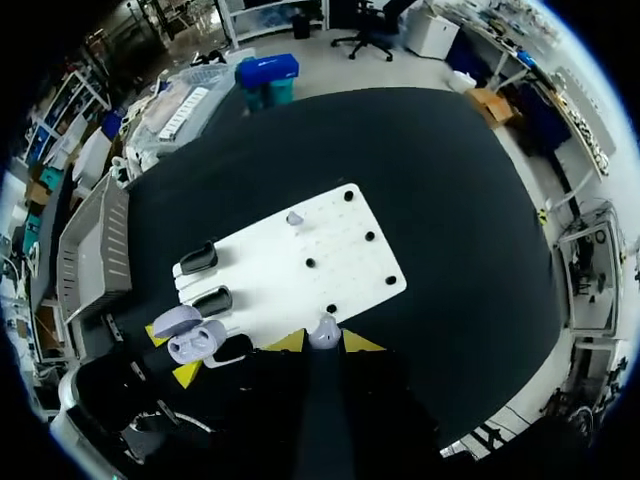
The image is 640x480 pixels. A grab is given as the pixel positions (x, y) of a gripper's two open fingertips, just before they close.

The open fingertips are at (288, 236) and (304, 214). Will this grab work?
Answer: Yes

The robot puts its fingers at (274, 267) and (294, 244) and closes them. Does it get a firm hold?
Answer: No

